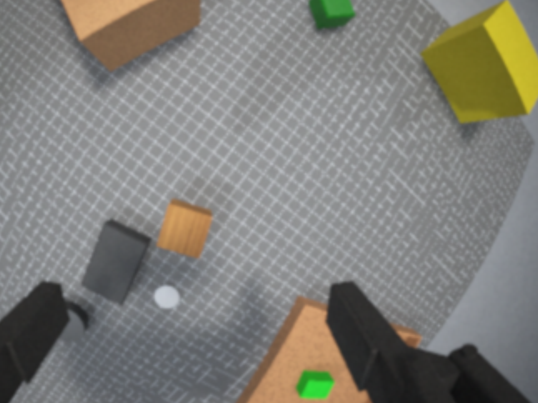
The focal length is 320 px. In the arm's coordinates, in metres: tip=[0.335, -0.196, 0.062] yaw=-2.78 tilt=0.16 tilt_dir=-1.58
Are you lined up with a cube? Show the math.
Cube: at (185, 228)
Where the gripper would land: (196, 239)
Error right in the image ≈ -0.006 m
Error up in the image ≈ 0.007 m
Image right, in the arm's axes = (cos(yaw), sin(yaw)) = (cos(-2.78), sin(-2.78)) = (-0.935, -0.354)
Image up, in the arm's axes = (-sin(yaw), cos(yaw)) = (0.354, -0.935)
Move = error right × image right + error up × image up = -0.006 × (-0.935, -0.354) + 0.007 × (0.354, -0.935) = (0.008, -0.004) m
Target = tip + move = (0.335, -0.196) + (0.008, -0.004) = (0.343, -0.200) m
Distance to move = √(0.008² + (-0.004)²) = 0.009 m
Lined up (within 0.02 m)? 0.009 < 0.02, so yes
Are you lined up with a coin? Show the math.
Coin: at (167, 297)
Where the gripper would land: (196, 239)
Error right in the image ≈ -0.023 m
Error up in the image ≈ -0.051 m
Image right, in the arm's axes = (cos(yaw), sin(yaw)) = (cos(-2.78), sin(-2.78)) = (-0.935, -0.354)
Image up, in the arm's axes = (-sin(yaw), cos(yaw)) = (0.354, -0.935)
Move = error right × image right + error up × image up = -0.023 × (-0.935, -0.354) + (-0.051) × (0.354, -0.935) = (0.003, 0.056) m
Target = tip + move = (0.335, -0.196) + (0.003, 0.056) = (0.338, -0.140) m
Distance to move = √(0.003² + 0.056²) = 0.056 m
Lined up (within 0.02 m)? 0.056 ≥ 0.02, so no
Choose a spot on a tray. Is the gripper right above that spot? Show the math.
Tray: at (280, 390)
Where the gripper would land: (196, 239)
Error right in the image ≈ 0.066 m
Error up in the image ≈ -0.150 m
Image right, in the arm's axes = (cos(yaw), sin(yaw)) = (cos(-2.78), sin(-2.78)) = (-0.935, -0.354)
Image up, in the arm's axes = (-sin(yaw), cos(yaw)) = (0.354, -0.935)
Move = error right × image right + error up × image up = 0.066 × (-0.935, -0.354) + (-0.150) × (0.354, -0.935) = (-0.115, 0.117) m
Target = tip + move = (0.335, -0.196) + (-0.115, 0.117) = (0.220, -0.079) m
Distance to move = √((-0.115)² + 0.117²) = 0.164 m
Lined up (within 0.02 m)? 0.164 ≥ 0.02, so no
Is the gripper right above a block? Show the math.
Block: at (115, 260)
Where the gripper would land: (196, 239)
Error right in the image ≈ -0.055 m
Error up in the image ≈ -0.018 m
Image right, in the arm's axes = (cos(yaw), sin(yaw)) = (cos(-2.78), sin(-2.78)) = (-0.935, -0.354)
Image up, in the arm's axes = (-sin(yaw), cos(yaw)) = (0.354, -0.935)
Move = error right × image right + error up × image up = -0.055 × (-0.935, -0.354) + (-0.018) × (0.354, -0.935) = (0.045, 0.036) m
Target = tip + move = (0.335, -0.196) + (0.045, 0.036) = (0.380, -0.160) m
Distance to move = √(0.045² + 0.036²) = 0.058 m
Lined up (within 0.02 m)? 0.058 ≥ 0.02, so no
